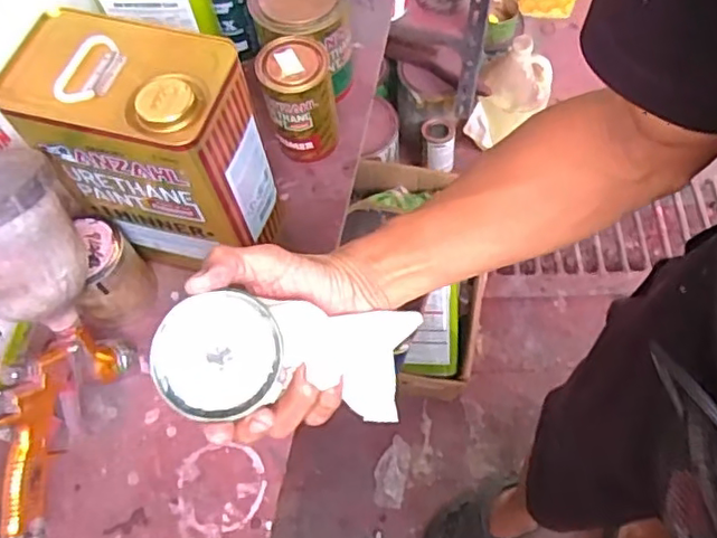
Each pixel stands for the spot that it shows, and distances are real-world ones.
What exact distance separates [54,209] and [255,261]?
19.6 cm

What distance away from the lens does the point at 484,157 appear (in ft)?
1.48

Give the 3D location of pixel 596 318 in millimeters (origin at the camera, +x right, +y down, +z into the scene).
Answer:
(504, 102, 1356)

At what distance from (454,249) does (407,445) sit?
3.027ft

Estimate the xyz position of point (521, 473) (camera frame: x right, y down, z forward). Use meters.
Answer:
(0.302, 0.372, 1.209)

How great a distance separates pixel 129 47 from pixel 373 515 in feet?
3.31

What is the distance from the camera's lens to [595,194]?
40.9 cm

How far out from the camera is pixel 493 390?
1.31 meters

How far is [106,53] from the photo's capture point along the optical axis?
0.50 meters

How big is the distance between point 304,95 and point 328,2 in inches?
4.50

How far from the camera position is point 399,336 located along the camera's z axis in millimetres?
486

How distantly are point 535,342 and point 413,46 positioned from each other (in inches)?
26.56

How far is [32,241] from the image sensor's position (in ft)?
1.64

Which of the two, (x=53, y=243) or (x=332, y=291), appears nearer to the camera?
(x=332, y=291)

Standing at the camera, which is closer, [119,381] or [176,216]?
[176,216]

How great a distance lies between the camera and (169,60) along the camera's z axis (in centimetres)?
49.9

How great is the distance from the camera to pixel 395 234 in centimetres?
46.4

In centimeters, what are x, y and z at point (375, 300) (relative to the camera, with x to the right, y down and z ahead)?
(1.3, 2.1, 46.9)

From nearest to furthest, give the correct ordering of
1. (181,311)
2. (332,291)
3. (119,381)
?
(181,311)
(332,291)
(119,381)

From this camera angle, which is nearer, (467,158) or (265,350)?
(265,350)

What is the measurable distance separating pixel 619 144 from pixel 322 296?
217mm

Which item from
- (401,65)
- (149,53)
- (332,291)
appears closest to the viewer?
(332,291)

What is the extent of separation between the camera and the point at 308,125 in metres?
0.68
